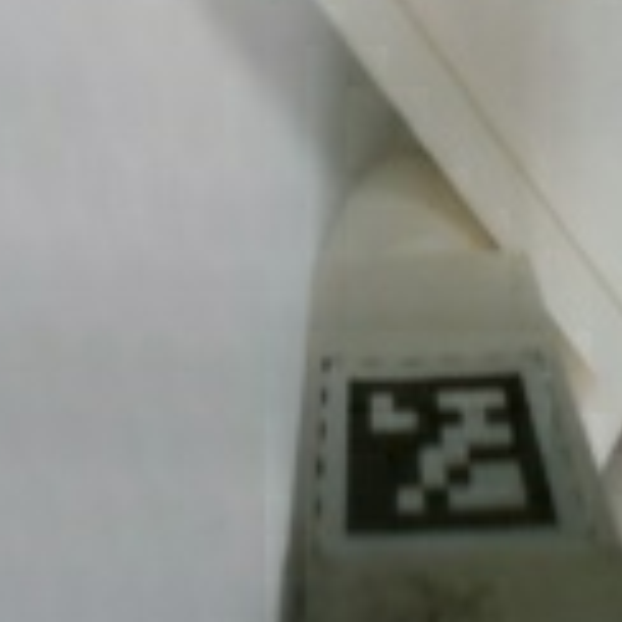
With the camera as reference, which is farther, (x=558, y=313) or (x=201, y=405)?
(x=201, y=405)

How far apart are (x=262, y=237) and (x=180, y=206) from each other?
0.55 inches

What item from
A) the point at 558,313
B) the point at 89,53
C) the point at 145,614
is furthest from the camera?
the point at 145,614

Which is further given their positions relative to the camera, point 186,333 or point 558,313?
point 186,333

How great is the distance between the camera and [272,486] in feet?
0.492

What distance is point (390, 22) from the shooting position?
107mm

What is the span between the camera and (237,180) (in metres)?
0.139

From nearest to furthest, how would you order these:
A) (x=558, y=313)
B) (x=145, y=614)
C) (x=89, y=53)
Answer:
(x=558, y=313) < (x=89, y=53) < (x=145, y=614)

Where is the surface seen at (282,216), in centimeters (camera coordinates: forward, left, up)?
(14.0, 0.5, 0.9)

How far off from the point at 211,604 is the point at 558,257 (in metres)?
0.077

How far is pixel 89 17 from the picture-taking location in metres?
0.134

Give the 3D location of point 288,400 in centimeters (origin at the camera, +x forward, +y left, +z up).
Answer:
(14.7, 0.4, -0.9)

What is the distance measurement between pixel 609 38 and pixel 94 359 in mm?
91

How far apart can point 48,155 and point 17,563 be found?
4.4 centimetres

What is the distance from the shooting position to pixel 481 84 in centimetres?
10.9

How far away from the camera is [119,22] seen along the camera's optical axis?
0.134m

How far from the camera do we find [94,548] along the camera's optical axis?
0.152 m

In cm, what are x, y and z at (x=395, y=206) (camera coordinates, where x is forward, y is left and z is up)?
(13.1, -1.4, 1.0)

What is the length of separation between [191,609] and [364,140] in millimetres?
60

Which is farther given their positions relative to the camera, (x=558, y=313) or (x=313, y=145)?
(x=313, y=145)

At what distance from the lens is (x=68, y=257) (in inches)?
5.58

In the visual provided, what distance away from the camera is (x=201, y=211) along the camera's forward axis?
0.140m
